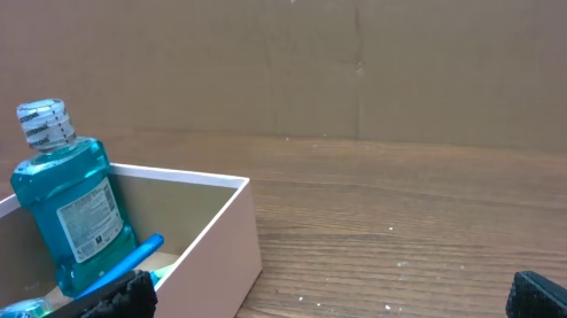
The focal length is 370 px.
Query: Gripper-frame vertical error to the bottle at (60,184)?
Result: Shift 6.9 cm down.
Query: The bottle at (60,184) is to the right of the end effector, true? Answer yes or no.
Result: No
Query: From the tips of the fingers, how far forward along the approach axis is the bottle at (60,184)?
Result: Something like 18.1 cm.
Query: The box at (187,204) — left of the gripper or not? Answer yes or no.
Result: Yes
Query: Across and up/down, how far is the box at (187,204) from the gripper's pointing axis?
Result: Move the gripper 13.1 cm left and 11.4 cm down.
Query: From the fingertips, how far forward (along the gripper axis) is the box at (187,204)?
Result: The box at (187,204): 22.4 cm.
